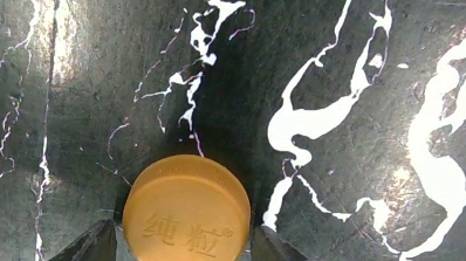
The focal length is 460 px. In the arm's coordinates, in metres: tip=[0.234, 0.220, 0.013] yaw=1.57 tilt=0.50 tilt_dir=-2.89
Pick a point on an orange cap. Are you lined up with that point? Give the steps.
Orange cap: at (186, 213)
Spot straight below the gripper: (179, 236)
Offset right in the picture ≈ 0.004 m
Offset up in the picture ≈ 0.014 m
Picture right, in the arm's axes = (cos(yaw), sin(yaw)) = (cos(1.57), sin(1.57)) = (0.001, 1.000)
Picture up, in the arm's axes = (-sin(yaw), cos(yaw)) = (-1.000, 0.001)
Move = offset right × picture right + offset up × picture up = 0.004 × (0.001, 1.000) + 0.014 × (-1.000, 0.001) = (-0.014, 0.004) m
Goal = tip + move = (0.234, 0.220) + (-0.014, 0.004) = (0.220, 0.224) m
Distance to move = √((-0.014)² + 0.004²) = 0.015 m
Lined up (within 0.02 m)? 0.015 < 0.02, so yes
